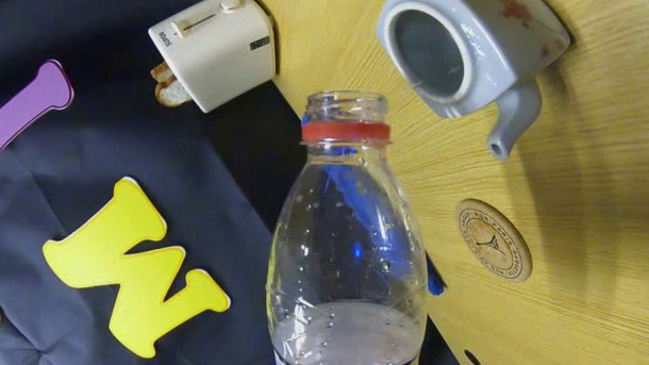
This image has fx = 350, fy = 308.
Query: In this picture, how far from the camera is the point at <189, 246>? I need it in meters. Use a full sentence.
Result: The point at <189, 246> is at a depth of 0.602 meters.
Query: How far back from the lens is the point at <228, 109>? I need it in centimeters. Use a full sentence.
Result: Along the camera's viewing axis, the point at <228, 109> is 64.2 centimeters out.
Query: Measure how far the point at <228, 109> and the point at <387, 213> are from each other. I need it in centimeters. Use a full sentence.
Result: In the real scene, the point at <228, 109> and the point at <387, 213> are separated by 60.8 centimeters, point to point.
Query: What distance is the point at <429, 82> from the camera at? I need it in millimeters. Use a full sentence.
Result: The point at <429, 82> lies at roughly 132 millimeters from the camera.
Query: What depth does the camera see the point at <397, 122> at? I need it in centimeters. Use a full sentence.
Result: In camera coordinates, the point at <397, 122> has a depth of 34.3 centimeters.
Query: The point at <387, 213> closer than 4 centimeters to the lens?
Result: No.
